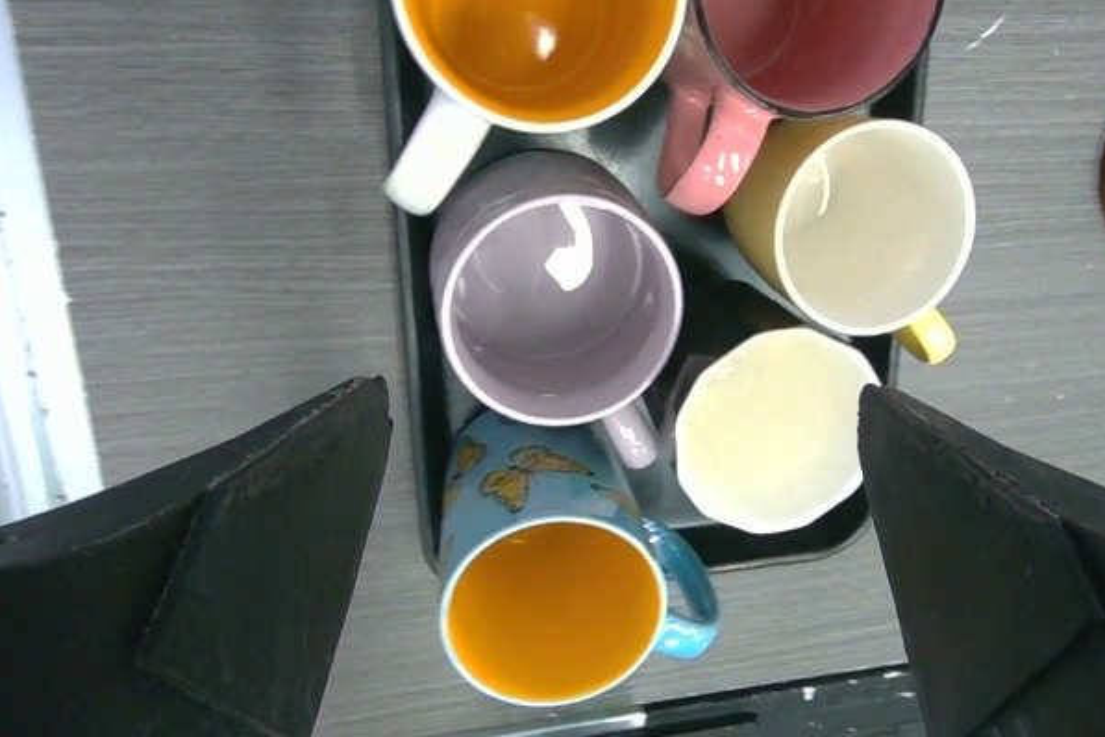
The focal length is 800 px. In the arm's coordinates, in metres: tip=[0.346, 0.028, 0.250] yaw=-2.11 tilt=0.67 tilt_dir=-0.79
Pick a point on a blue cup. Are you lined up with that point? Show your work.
Blue cup: at (561, 565)
Going straight down, the gripper lands at: (530, 225)
Gap right in the picture: about 0.006 m
Gap up in the picture: about -0.142 m
Picture right, in the arm's axes = (cos(yaw), sin(yaw)) = (cos(-2.11), sin(-2.11)) = (-0.513, -0.858)
Picture up, in the arm's axes = (-sin(yaw), cos(yaw)) = (0.858, -0.513)
Move = gap right * picture right + gap up * picture up = 0.006 * (-0.513, -0.858) + (-0.142) * (0.858, -0.513) = (-0.125, 0.068) m
Target = tip + move = (0.346, 0.028) + (-0.125, 0.068) = (0.221, 0.096) m
Length of the move = sqrt((-0.125)^2 + 0.068^2) = 0.142 m
Lined up (within 0.02 m)? 0.142 >= 0.02, so no
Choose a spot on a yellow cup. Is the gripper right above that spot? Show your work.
Yellow cup: at (850, 210)
Going straight down, the gripper lands at: (530, 225)
Gap right in the picture: about 0.128 m
Gap up in the picture: about 0.012 m
Picture right, in the arm's axes = (cos(yaw), sin(yaw)) = (cos(-2.11), sin(-2.11)) = (-0.513, -0.858)
Picture up, in the arm's axes = (-sin(yaw), cos(yaw)) = (0.858, -0.513)
Move = gap right * picture right + gap up * picture up = 0.128 * (-0.513, -0.858) + 0.012 * (0.858, -0.513) = (-0.055, -0.116) m
Target = tip + move = (0.346, 0.028) + (-0.055, -0.116) = (0.291, -0.088) m
Length of the move = sqrt((-0.055)^2 + (-0.116)^2) = 0.128 m
Lined up (within 0.02 m)? 0.128 >= 0.02, so no
